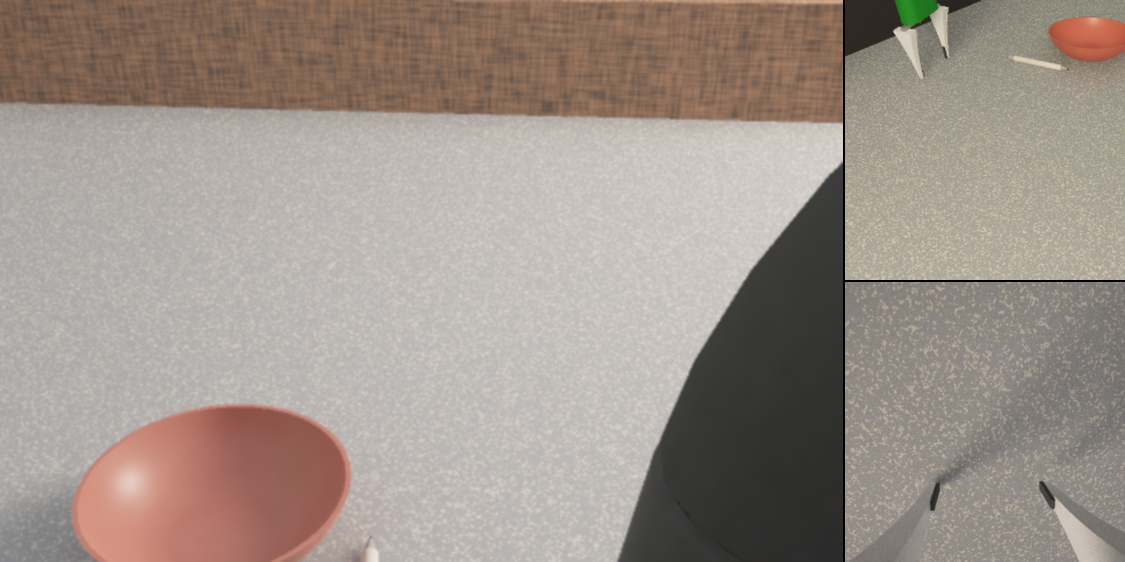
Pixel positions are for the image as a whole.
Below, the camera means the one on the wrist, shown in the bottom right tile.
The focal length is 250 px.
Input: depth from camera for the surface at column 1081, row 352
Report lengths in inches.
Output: 6.0 in.
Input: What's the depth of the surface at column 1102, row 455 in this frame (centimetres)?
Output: 17.2 cm.
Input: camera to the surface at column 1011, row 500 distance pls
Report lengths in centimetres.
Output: 16.6 cm.
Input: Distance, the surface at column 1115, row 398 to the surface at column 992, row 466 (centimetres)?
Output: 9.1 cm.
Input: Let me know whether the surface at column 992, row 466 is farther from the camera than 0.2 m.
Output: No.
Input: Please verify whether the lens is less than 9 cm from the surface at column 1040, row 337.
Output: No.
